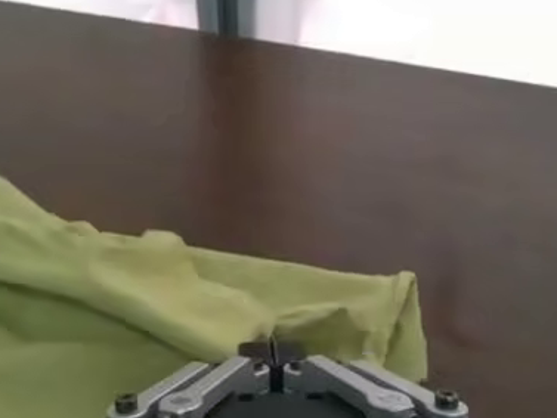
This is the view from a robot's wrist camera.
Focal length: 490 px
Question: Give the depth of the point at (x=11, y=395) relative to the camera. [centimeters] Tell me briefly.
Answer: Estimated at 25.7 cm.

Question: Please tell me whether the point at (x=182, y=15) or the point at (x=383, y=164) is farther from the camera. Answer in a sentence.
Answer: The point at (x=182, y=15) lies farther out.

Question: Find the depth of the point at (x=169, y=9). [centimeters] Answer in a sentence.
Answer: The point at (x=169, y=9) sits about 79.1 cm away.

Question: In this image, is the point at (x=251, y=62) over 100 cm away from the camera? (Y/N)
Answer: N

Question: What distance separates the point at (x=387, y=229) from the point at (x=169, y=9) in centimeters? Tell me briefly.
Answer: Close to 59.6 cm.

Question: From the camera, how far is the point at (x=334, y=172) in centimeters? Tell me briefly.
Answer: About 42.2 cm.

Question: distance between the point at (x=251, y=62) and the point at (x=334, y=172) in centimeters? Answer in a sentence.
Answer: It comes to 21.3 cm.

